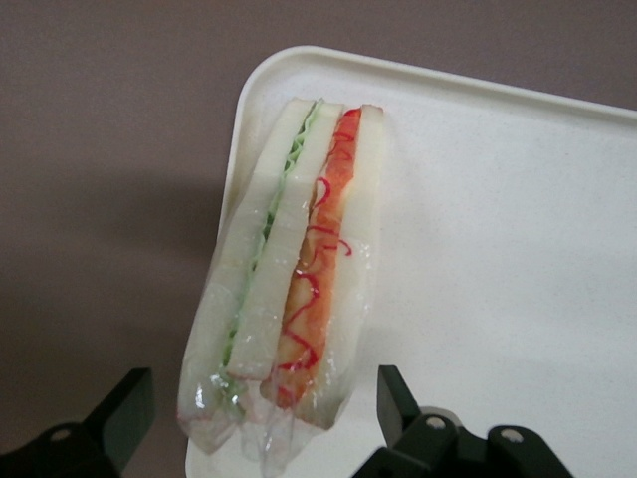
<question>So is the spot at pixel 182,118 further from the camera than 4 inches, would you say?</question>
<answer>yes</answer>
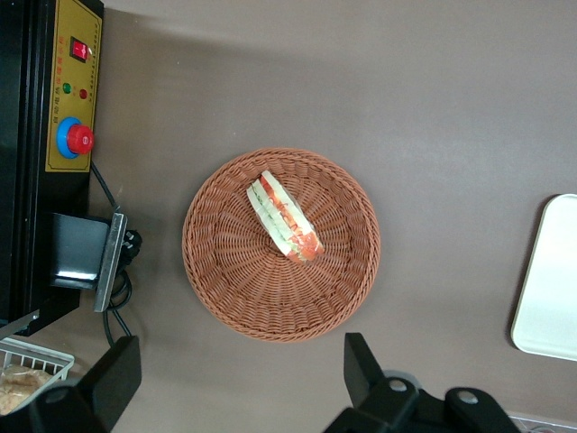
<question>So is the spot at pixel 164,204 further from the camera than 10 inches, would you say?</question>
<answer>yes</answer>
